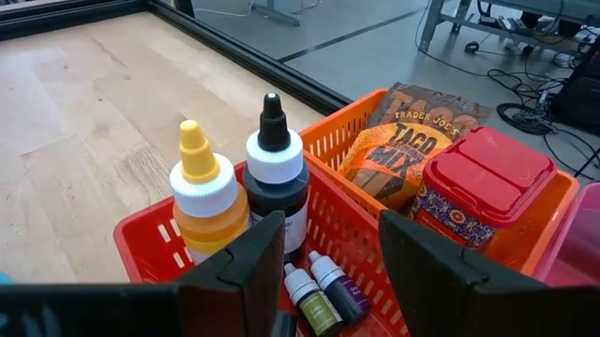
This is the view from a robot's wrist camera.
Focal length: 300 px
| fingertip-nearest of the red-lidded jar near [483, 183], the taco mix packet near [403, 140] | red-lidded jar |
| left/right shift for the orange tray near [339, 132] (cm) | right 2 |
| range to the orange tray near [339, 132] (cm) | 24 |
